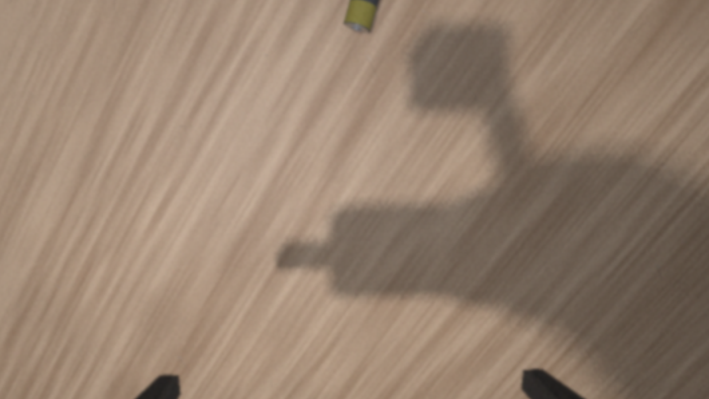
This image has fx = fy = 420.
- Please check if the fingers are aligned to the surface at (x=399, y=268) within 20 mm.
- Nope
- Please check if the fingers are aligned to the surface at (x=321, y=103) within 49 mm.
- Nope
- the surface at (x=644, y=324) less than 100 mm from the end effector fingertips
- Nope
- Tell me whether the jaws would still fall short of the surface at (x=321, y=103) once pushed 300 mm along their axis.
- Nope
